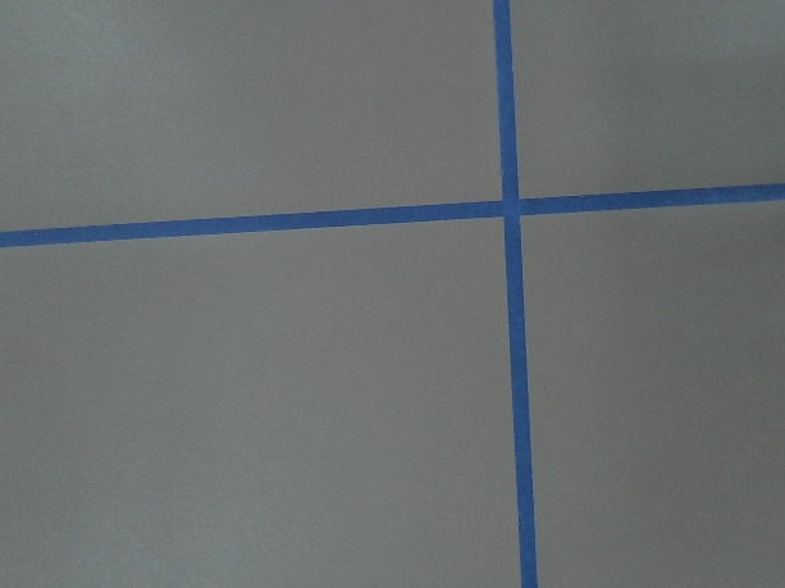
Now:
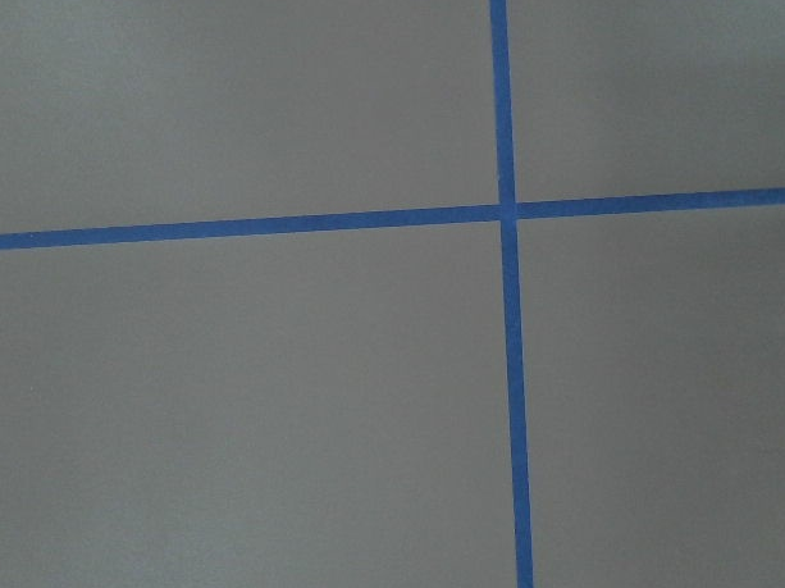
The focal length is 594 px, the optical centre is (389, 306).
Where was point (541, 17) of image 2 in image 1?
[544, 13]
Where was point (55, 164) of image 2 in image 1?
[59, 162]
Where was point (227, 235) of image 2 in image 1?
[230, 232]
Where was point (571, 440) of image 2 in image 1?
[575, 436]
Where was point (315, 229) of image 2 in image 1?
[319, 226]
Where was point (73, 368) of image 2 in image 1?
[77, 365]
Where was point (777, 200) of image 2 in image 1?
[781, 196]
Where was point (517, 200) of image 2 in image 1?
[521, 196]
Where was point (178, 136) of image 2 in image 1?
[182, 133]
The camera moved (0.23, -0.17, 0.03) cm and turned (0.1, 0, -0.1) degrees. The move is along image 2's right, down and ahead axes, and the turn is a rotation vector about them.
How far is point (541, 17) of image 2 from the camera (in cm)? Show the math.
Same point in image 1: (544, 13)
Lens distortion: small
Without the rotation = (544, 13) rotated by (-0.1, 0, 0.1) degrees = (544, 15)
Parallax in x = 544 - 541 = 3 px, too small to triangulate
Depth: about 35.7 cm
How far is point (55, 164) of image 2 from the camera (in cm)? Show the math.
Same point in image 1: (59, 162)
Lens distortion: small
Without the rotation = (59, 162) rotated by (-0.1, 0, 0.1) degrees = (59, 163)
Parallax in x = 59 - 55 = 4 px, too small to triangulate
Depth: about 38.0 cm
